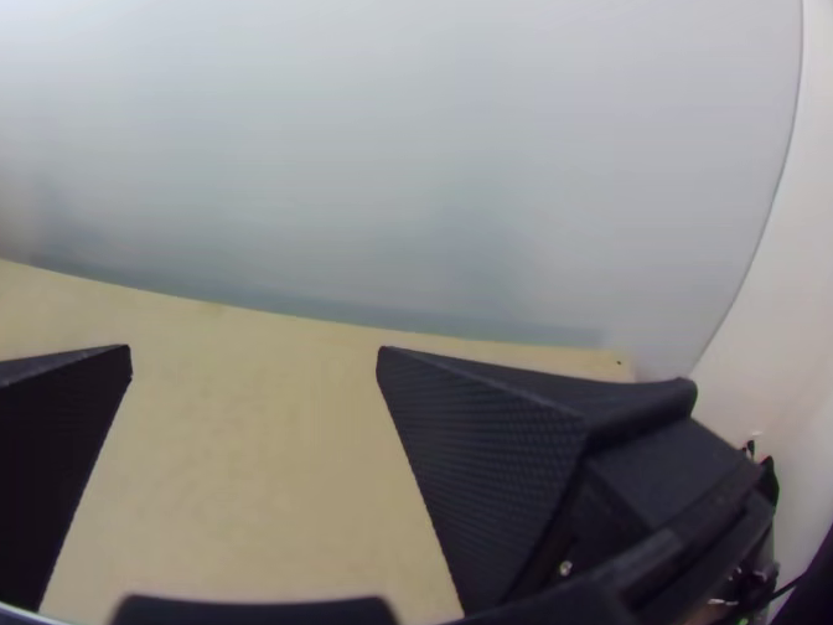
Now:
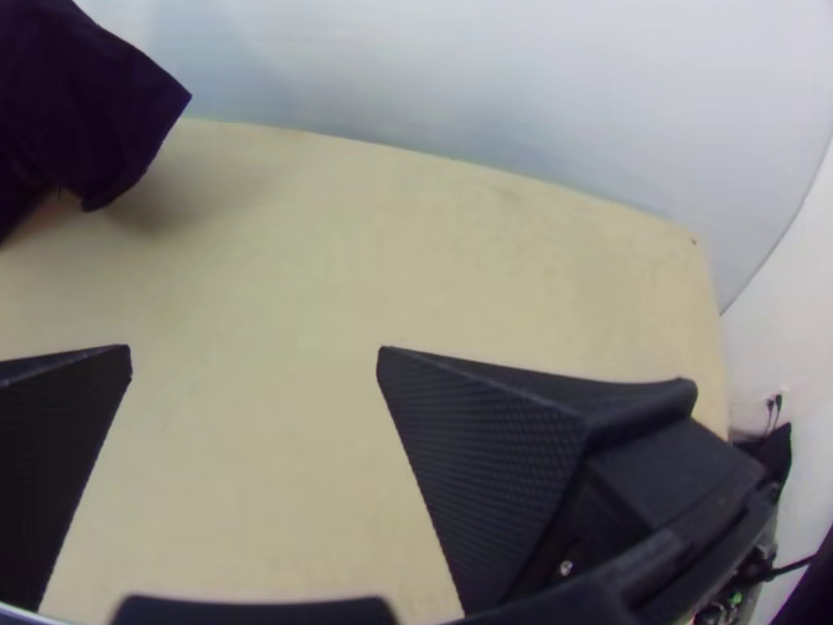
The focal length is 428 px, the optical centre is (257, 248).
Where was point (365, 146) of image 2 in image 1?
[289, 320]
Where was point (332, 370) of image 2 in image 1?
[254, 535]
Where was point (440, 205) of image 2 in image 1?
[356, 377]
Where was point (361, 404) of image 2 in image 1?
[279, 563]
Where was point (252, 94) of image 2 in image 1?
[190, 259]
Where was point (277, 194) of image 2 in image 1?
[207, 372]
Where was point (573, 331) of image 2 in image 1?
hidden
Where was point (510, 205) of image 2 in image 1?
hidden
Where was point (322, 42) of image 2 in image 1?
[251, 214]
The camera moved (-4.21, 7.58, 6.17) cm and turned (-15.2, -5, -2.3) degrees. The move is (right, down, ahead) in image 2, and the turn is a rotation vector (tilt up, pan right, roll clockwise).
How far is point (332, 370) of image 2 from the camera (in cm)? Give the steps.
Same point in image 1: (254, 535)
Lens distortion: too large to triangulate
Depth by eye: about 34.2 cm
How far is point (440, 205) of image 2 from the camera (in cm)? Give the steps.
Same point in image 1: (356, 377)
Lens distortion: too large to triangulate
Depth by eye: about 43.4 cm
